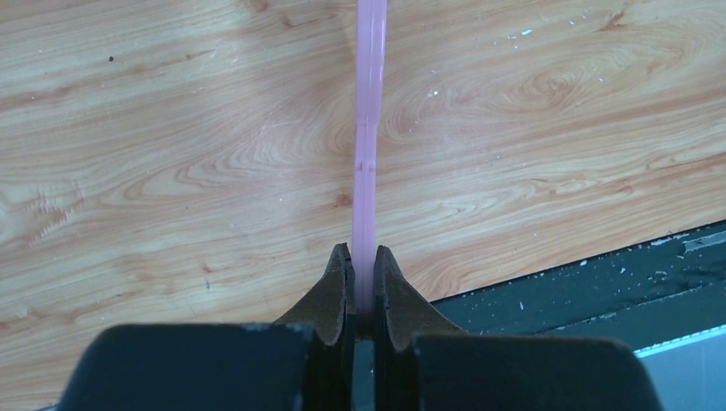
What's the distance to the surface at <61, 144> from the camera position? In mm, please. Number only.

275

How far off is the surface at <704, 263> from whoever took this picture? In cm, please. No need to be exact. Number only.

37

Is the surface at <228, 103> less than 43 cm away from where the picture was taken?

Yes

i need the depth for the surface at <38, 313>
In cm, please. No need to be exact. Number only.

31

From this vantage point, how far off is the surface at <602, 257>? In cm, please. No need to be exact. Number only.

35

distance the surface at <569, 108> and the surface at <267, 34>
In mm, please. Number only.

252

